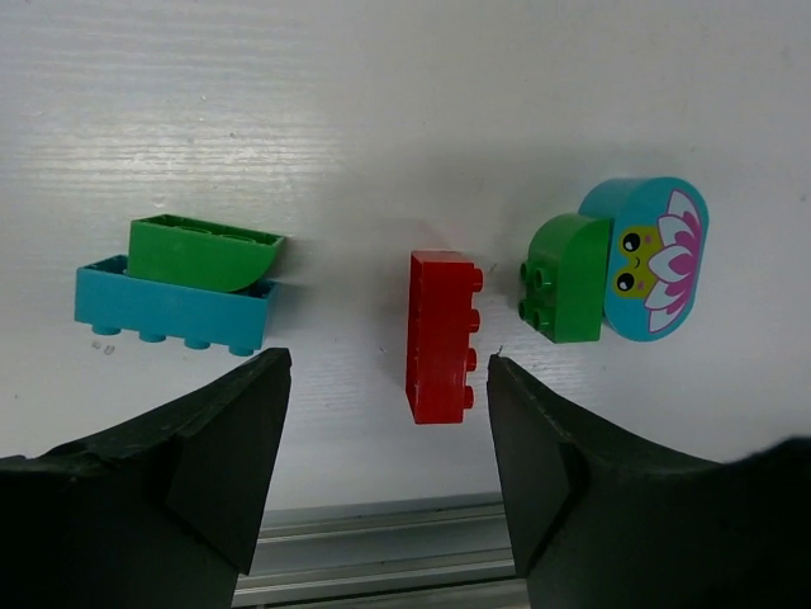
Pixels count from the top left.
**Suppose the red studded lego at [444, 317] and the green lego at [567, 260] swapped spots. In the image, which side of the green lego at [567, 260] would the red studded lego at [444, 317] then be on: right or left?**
Right

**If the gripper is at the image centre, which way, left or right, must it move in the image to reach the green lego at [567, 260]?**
Right

